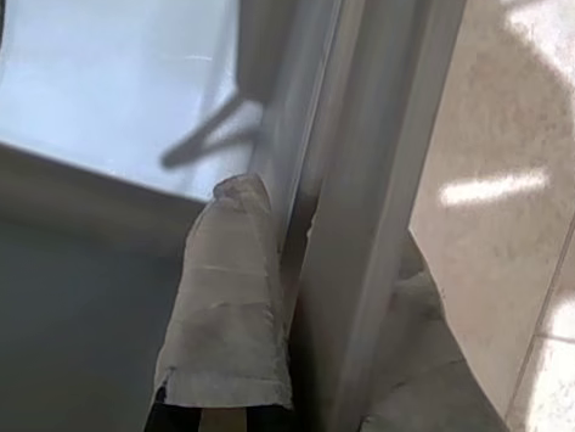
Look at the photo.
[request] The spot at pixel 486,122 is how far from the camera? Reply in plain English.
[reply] Roughly 26 inches.
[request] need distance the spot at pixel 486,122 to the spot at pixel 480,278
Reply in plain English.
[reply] Around 5 inches.
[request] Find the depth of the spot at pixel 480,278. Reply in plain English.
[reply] Roughly 27 inches from the viewpoint.
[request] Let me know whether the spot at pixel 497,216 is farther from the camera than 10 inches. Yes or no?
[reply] Yes.
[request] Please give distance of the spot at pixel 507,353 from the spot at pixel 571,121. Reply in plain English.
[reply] I'd say 8 inches.
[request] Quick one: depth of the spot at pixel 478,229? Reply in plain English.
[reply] The camera is 27 inches from the spot at pixel 478,229.
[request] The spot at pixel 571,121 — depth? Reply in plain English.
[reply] Looks like 26 inches.
